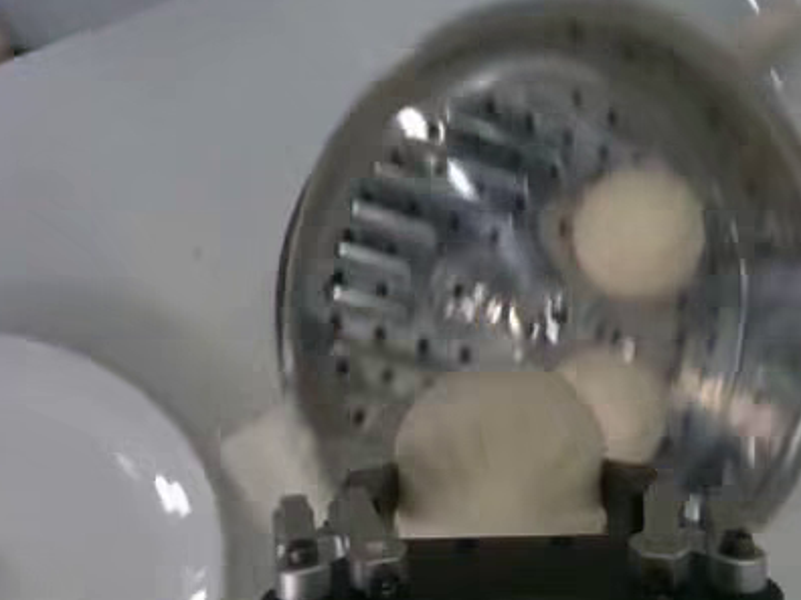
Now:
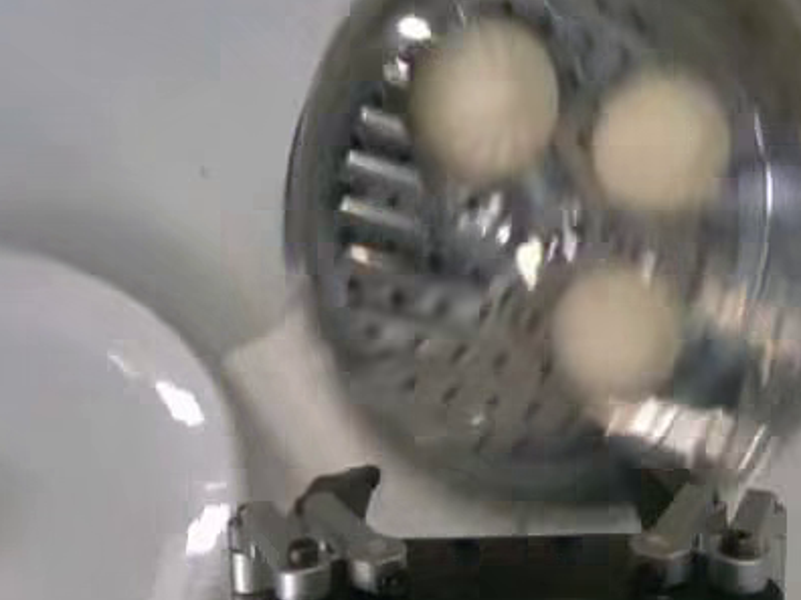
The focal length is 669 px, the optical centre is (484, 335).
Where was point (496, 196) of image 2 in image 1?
[481, 284]
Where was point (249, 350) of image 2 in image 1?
[241, 438]
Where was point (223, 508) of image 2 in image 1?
[209, 596]
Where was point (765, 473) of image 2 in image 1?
hidden
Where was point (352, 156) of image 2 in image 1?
[344, 248]
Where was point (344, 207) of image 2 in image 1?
[336, 295]
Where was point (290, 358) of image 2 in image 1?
[283, 446]
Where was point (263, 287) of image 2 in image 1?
[257, 373]
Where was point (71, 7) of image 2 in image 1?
[82, 111]
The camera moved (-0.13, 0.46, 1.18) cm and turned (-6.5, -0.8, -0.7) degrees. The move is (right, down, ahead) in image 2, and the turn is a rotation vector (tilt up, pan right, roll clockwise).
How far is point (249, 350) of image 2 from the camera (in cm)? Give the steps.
Same point in image 1: (241, 438)
Lens distortion: small
Without the rotation = (241, 438) rotated by (6.5, 0.8, 0.7) degrees = (253, 358)
Shift in y = 358 - 350 = 8 px, too small to triangulate
Depth ≈ 29.2 cm
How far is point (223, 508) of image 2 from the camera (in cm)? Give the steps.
Same point in image 1: (209, 596)
Lens distortion: small
Without the rotation = (209, 596) rotated by (6.5, 0.8, 0.7) degrees = (227, 508)
Shift in x = 227 - 223 = 4 px, too small to triangulate
Depth ≈ 46.6 cm
